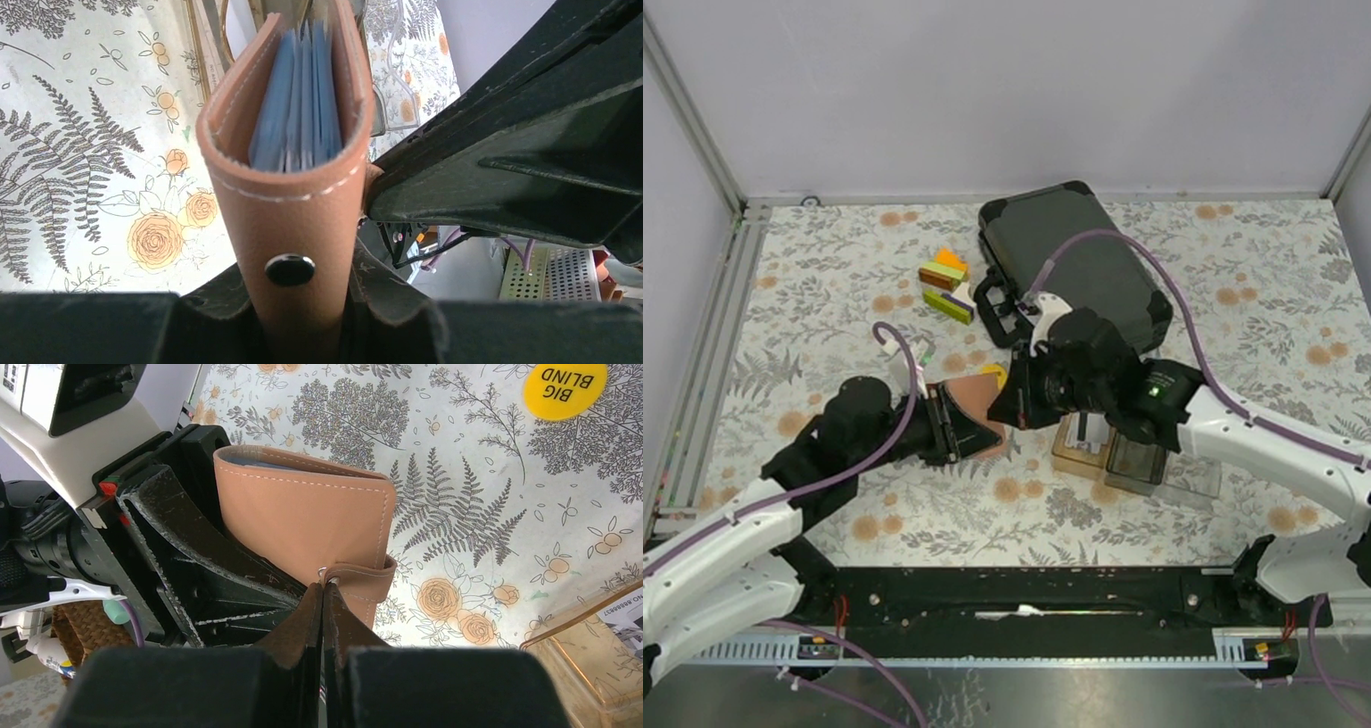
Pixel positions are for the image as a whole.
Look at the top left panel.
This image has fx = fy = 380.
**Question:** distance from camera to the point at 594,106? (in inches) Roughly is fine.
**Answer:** 4 inches

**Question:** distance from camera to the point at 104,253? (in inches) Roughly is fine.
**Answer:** 9 inches

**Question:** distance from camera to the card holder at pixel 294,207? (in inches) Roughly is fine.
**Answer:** 2 inches

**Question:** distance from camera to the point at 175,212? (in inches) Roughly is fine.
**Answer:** 11 inches

